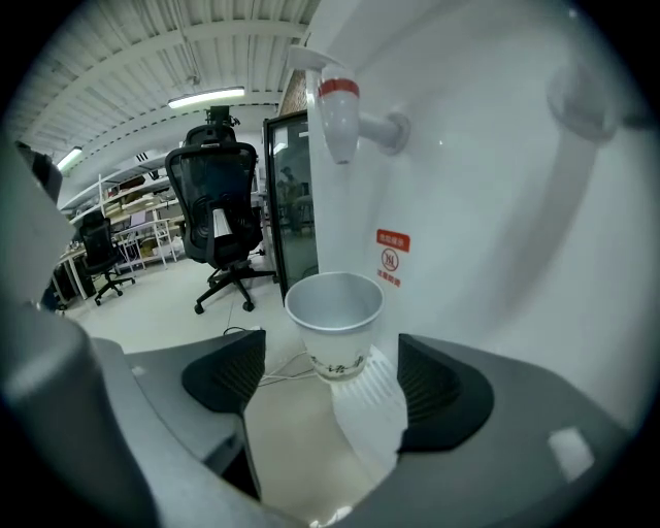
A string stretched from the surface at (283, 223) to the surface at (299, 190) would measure 181 millimetres.
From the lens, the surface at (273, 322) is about 812 millimetres away.
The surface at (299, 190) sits 670 millimetres from the camera.
